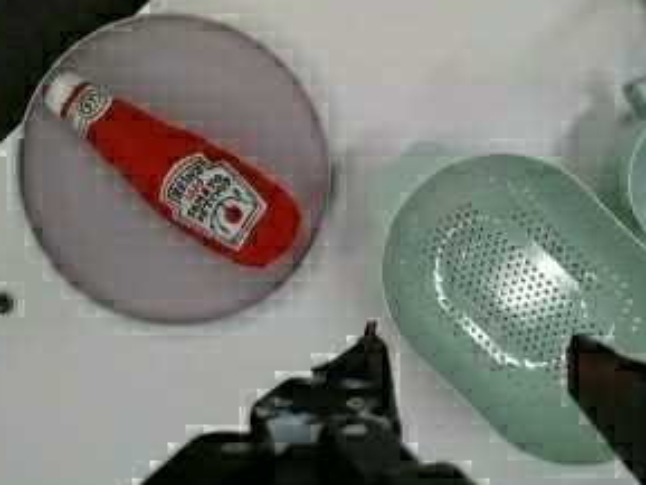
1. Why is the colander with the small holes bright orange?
It isn't orange; it's pale green.
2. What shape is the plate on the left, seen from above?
The plate is round.
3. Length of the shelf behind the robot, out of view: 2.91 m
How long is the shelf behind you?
2.91 m
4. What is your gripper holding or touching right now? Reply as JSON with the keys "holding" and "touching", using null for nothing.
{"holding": null, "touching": null}
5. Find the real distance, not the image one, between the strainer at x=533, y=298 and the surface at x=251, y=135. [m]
0.255
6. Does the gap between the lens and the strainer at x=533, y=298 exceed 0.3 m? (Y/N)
Y
